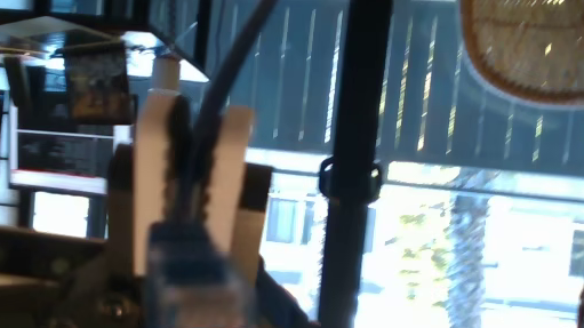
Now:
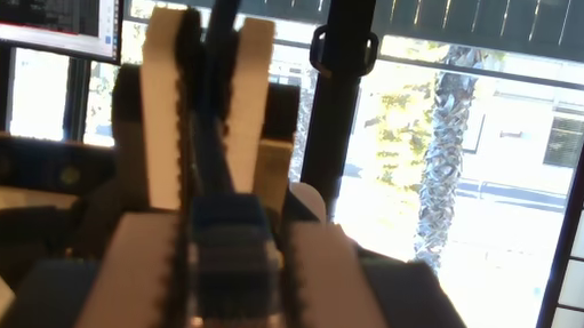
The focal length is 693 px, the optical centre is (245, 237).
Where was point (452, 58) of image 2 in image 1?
[463, 178]
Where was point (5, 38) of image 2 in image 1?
[25, 183]
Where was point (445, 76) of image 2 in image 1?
[457, 196]
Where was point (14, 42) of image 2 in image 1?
[34, 187]
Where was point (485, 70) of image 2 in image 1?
[494, 190]
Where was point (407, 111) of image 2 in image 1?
[424, 229]
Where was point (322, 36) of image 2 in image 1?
[329, 167]
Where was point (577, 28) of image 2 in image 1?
[581, 146]
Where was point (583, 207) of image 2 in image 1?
out of view
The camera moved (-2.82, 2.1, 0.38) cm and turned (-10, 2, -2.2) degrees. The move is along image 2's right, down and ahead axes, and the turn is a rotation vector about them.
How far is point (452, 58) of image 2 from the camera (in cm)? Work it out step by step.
Match in image 1: (463, 178)
Lens distortion: small
Corrected for the turn = (463, 178) rotated by (10, -2, 2.2) degrees = (447, 63)
Shift in x = 447 - 452 = -5 px, too small to triangulate
Depth ≈ 309.7 cm
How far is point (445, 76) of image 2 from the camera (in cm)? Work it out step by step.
Match in image 1: (457, 196)
Lens distortion: small
Corrected for the turn = (457, 196) rotated by (10, -2, 2.2) degrees = (439, 81)
Shift in x = 439 - 445 = -6 px, too small to triangulate
Depth ≈ 310.8 cm
